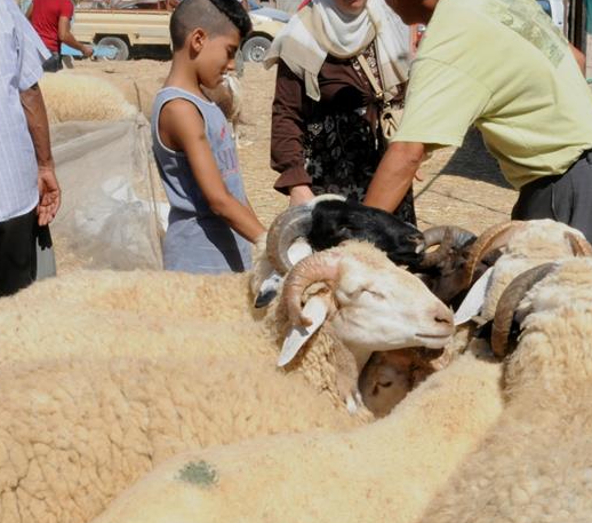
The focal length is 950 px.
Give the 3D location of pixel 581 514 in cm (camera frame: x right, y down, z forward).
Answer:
(57, 51, 186)

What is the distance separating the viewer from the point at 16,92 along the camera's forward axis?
3.95 metres

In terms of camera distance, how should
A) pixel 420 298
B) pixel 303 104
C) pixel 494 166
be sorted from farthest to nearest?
pixel 494 166, pixel 303 104, pixel 420 298

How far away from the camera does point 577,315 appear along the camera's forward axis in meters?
2.56

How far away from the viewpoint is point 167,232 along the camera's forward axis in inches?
170

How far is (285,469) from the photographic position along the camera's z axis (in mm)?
2255

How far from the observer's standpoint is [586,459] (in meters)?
2.07

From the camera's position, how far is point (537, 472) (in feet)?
6.78

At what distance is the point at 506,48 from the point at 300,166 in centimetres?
141

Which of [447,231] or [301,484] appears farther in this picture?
[447,231]

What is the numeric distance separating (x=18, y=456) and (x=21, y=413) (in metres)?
0.13

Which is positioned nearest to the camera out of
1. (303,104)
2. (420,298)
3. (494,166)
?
(420,298)

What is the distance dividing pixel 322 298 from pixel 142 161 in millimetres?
2813

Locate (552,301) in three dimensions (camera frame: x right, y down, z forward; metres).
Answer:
(0.72, 0.11, 2.64)

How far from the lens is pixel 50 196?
428 cm

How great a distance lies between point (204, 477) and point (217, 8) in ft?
7.64

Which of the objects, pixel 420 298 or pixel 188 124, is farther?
pixel 188 124

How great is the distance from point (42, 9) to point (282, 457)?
10.9 meters

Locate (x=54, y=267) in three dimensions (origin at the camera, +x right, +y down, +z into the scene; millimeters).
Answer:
(-1101, 28, 4375)

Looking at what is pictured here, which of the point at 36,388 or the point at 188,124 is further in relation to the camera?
the point at 188,124

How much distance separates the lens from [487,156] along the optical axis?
43.5ft

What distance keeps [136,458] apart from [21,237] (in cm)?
182

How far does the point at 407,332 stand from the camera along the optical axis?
10.2 feet
